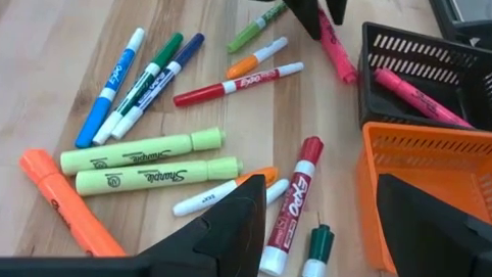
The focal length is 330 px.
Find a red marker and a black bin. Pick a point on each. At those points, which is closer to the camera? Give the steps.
Red marker: at (210, 92), depth ~ 30.6 cm
Black bin: at (455, 71), depth ~ 37.1 cm
Depths: 30.6 < 37.1
Closer: red marker
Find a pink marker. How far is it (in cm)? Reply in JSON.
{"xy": [387, 79], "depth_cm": 35.5}
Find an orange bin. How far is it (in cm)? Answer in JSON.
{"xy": [471, 167], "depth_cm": 31.6}
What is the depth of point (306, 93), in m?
0.34
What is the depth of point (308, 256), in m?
0.25
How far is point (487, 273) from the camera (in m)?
0.06
